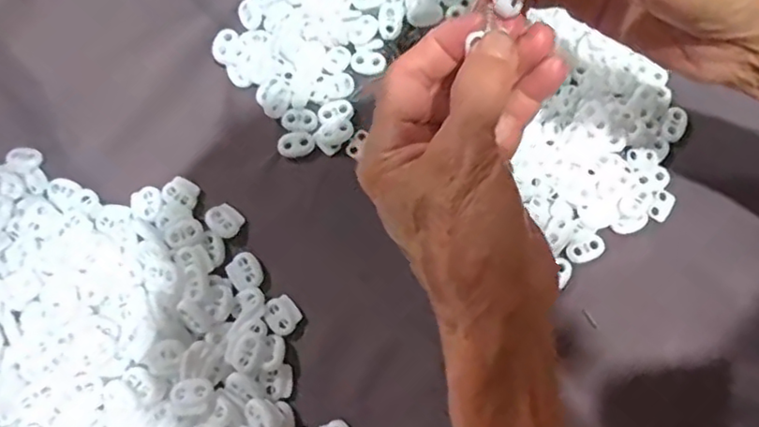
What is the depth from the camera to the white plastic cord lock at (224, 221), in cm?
36.6
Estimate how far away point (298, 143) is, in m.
0.375
